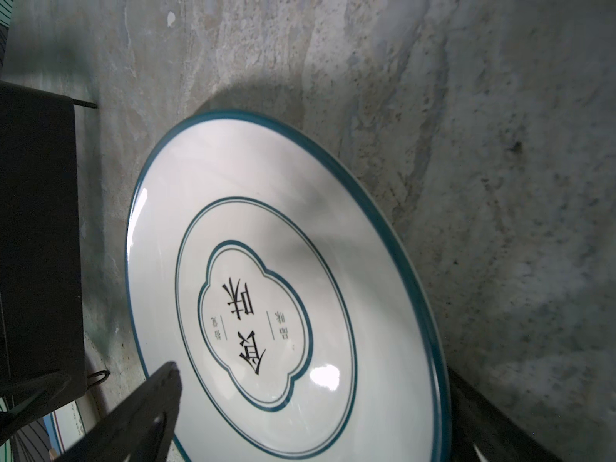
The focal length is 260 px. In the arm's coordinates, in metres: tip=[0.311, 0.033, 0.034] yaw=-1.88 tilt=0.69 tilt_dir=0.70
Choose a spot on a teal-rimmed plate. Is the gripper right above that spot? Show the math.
Teal-rimmed plate: at (280, 279)
Spot straight below the gripper: (330, 343)
Offset right in the picture ≈ -0.028 m
Offset up in the picture ≈ 0.022 m
Picture right, in the arm's axes = (cos(yaw), sin(yaw)) = (cos(-1.88), sin(-1.88)) = (-0.304, -0.953)
Picture up, in the arm's axes = (-sin(yaw), cos(yaw)) = (0.953, -0.304)
Move = offset right · picture right + offset up · picture up = -0.028 · (-0.304, -0.953) + 0.022 · (0.953, -0.304) = (0.029, 0.020) m
New position = tip + move = (0.311, 0.033) + (0.029, 0.020) = (0.340, 0.053) m
Length of the move = √(0.029² + 0.020²) = 0.035 m
Lined up (within 0.02 m)? 0.035 ≥ 0.02, so no
